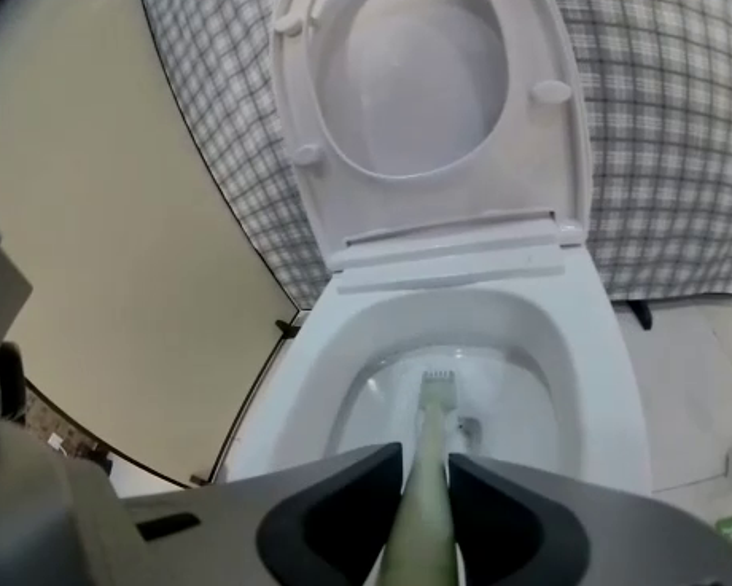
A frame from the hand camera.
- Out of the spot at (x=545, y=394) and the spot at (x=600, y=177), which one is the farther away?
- The spot at (x=600, y=177) is more distant.
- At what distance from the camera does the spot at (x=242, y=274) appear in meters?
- Its depth is about 0.991 meters.
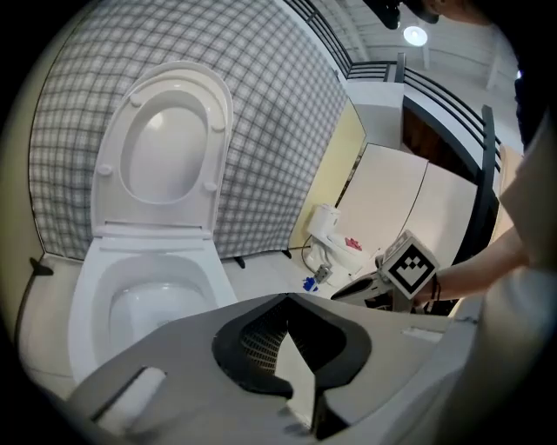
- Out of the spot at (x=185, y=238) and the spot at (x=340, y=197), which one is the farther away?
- The spot at (x=340, y=197) is more distant.
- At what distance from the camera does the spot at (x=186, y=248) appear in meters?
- Its depth is about 0.326 meters.
